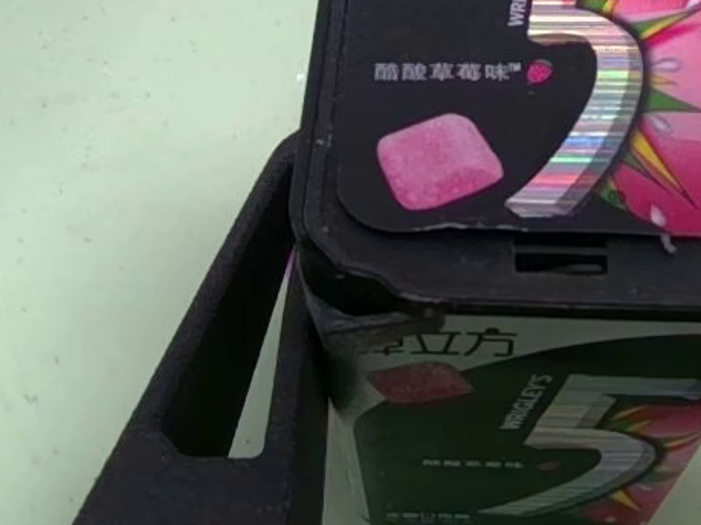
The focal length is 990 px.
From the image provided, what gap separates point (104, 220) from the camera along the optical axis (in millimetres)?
170

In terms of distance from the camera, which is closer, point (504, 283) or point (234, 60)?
point (504, 283)

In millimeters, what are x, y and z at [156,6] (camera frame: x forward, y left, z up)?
(195, 38, 50)

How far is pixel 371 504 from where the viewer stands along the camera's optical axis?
0.122m

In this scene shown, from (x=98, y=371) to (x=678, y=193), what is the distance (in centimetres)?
10.5

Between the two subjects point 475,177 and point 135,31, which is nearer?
point 475,177

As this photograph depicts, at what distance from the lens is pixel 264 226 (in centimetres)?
10.1

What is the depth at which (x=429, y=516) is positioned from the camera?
13.0cm

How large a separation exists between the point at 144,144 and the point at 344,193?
10.7 cm

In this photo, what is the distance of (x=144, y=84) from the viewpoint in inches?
7.29

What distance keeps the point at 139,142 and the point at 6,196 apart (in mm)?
24

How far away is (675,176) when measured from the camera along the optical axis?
77mm

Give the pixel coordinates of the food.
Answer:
(545, 142)

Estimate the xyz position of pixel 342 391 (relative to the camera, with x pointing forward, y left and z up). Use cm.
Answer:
(9.3, 0.0, -1.2)

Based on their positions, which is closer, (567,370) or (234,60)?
(567,370)

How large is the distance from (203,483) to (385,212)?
2.4 centimetres

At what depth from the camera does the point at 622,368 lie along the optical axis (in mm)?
84

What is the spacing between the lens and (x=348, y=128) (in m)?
0.081
